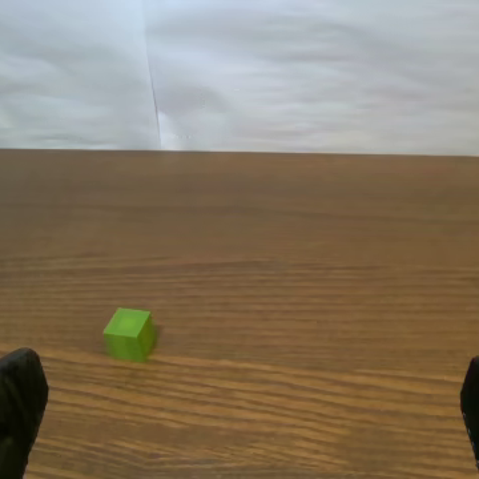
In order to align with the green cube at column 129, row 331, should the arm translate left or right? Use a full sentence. The green cube at column 129, row 331 lies to the gripper's left.
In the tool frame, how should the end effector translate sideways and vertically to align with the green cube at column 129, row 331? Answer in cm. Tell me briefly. You'd move 9.1 centimeters left and 13.1 centimeters down.
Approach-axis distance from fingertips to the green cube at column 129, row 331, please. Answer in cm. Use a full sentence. The green cube at column 129, row 331 lies ahead of the gripper tips, along the gripper axis, by 17.2 centimeters.
